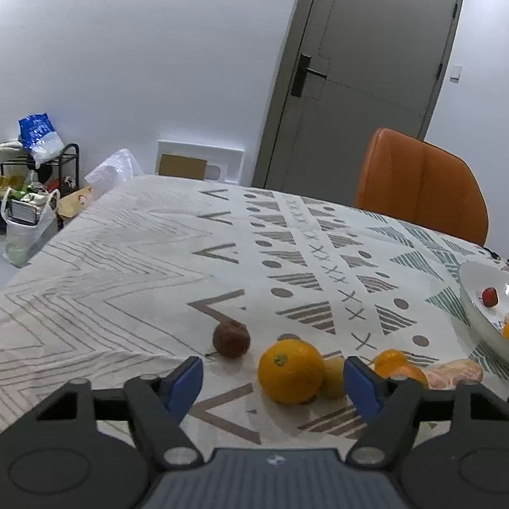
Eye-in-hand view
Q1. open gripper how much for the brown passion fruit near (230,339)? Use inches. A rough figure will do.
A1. 1 inch

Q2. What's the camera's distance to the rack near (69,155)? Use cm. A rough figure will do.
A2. 135 centimetres

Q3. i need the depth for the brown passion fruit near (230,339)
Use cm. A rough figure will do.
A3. 19 centimetres

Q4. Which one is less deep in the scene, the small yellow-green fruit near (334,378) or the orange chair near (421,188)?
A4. The small yellow-green fruit

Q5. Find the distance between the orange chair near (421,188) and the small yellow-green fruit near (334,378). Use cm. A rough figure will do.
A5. 78 centimetres

